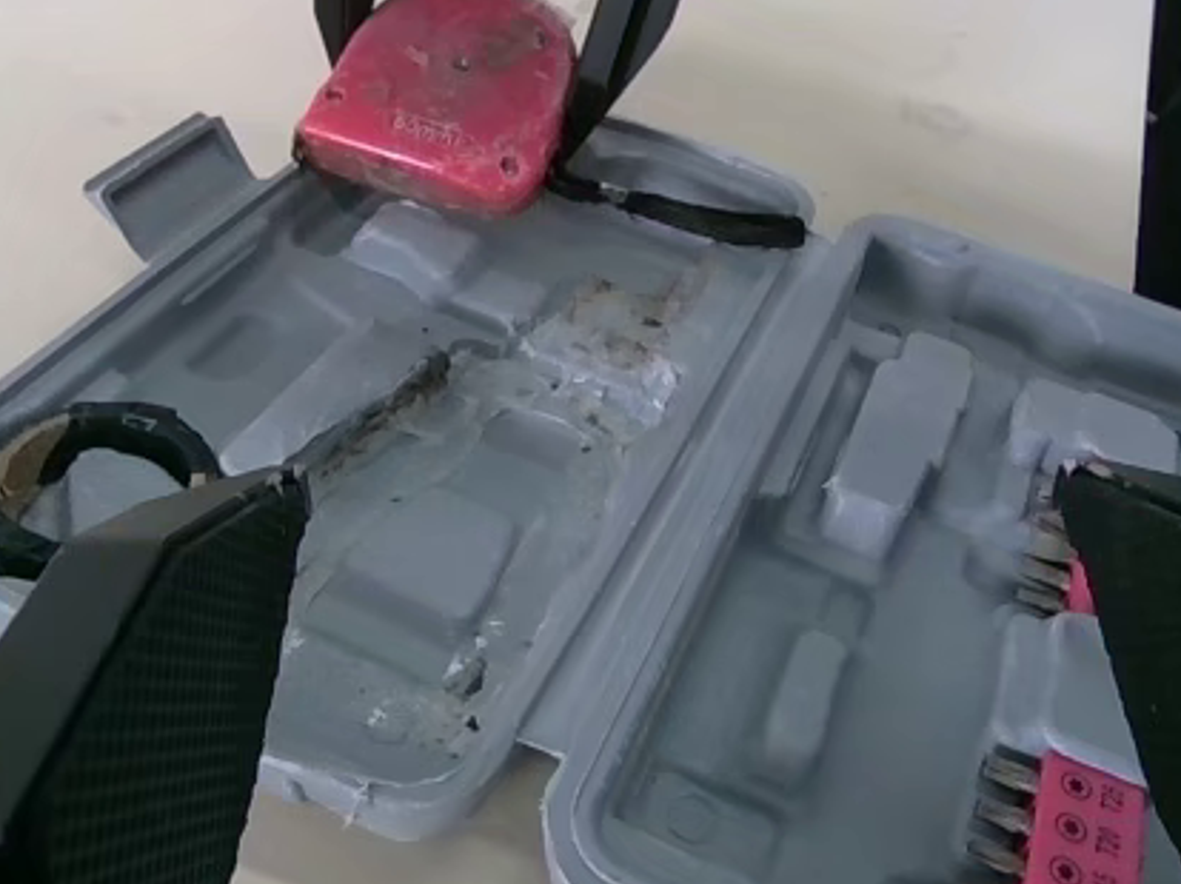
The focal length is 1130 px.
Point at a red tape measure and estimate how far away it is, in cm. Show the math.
Pixel: (440, 95)
Edge pixels: (344, 55), (561, 127)
Apparent size = √((561 - 344)² + (127 - 55)²) = 229 px
Physical size ≈ 5.5 cm
Depth = focal length · physical size / apparent size = 1130 · 5.5 / 229 = 27.1 cm
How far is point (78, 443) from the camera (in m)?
0.213
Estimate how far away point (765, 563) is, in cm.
21.2
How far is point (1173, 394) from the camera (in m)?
0.270
